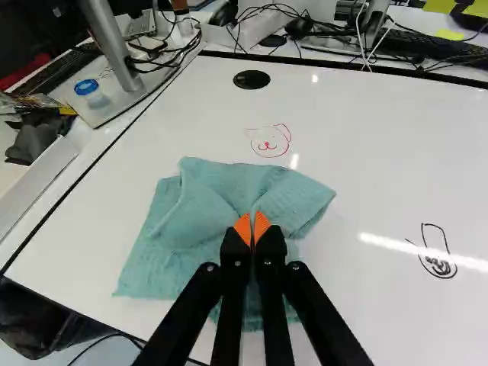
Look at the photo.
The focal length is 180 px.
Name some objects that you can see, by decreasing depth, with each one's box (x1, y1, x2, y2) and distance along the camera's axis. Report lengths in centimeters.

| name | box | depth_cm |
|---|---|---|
| black computer mouse | [284, 15, 313, 40] | 51.5 |
| gray monitor stand | [61, 0, 178, 128] | 47.6 |
| black keyboard | [378, 29, 488, 69] | 44.2 |
| clear jar with blue lid | [74, 79, 110, 109] | 43.4 |
| teal cloth | [114, 157, 336, 331] | 19.8 |

